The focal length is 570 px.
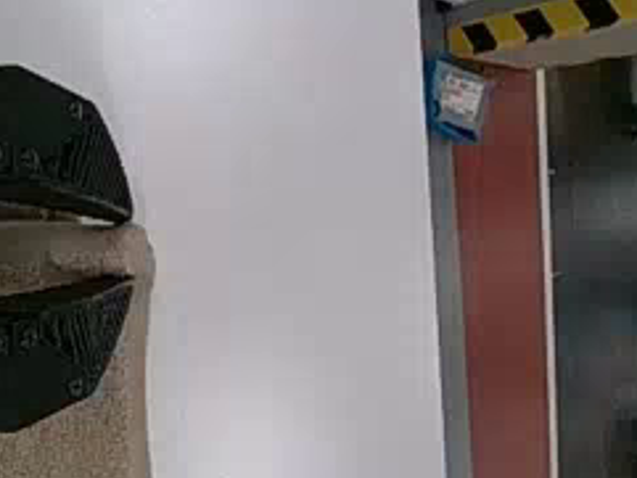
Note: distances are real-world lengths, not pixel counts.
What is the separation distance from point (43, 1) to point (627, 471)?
492.3 centimetres

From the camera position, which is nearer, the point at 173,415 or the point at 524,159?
the point at 173,415

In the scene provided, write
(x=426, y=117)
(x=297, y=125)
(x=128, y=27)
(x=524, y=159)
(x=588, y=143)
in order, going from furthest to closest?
(x=588, y=143)
(x=524, y=159)
(x=426, y=117)
(x=297, y=125)
(x=128, y=27)

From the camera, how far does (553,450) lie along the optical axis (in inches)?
116.06

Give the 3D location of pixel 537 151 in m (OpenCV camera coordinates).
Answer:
(1.061, -0.422, 2.756)

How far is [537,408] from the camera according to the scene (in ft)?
9.220

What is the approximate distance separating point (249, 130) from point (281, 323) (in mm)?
100

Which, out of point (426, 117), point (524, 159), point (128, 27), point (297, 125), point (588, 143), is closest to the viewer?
point (128, 27)

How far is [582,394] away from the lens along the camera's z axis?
3.342 metres

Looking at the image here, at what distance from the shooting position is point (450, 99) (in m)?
1.859

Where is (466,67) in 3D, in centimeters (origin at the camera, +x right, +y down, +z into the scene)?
(57.7, -66.9, 222.9)

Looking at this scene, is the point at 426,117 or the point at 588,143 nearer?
the point at 426,117

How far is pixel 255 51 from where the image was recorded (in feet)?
0.929

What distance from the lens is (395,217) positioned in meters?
0.369

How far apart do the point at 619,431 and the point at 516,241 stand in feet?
7.520

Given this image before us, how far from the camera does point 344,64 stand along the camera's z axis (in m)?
0.330

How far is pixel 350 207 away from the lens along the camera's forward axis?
337 millimetres

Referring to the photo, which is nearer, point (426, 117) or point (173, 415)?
point (173, 415)

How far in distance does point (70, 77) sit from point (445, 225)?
1.935 meters

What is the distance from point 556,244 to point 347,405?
2908mm

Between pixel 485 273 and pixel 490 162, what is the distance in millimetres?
459

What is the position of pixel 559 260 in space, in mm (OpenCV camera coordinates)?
(1278, 113, 3018)

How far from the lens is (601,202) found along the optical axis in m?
3.566
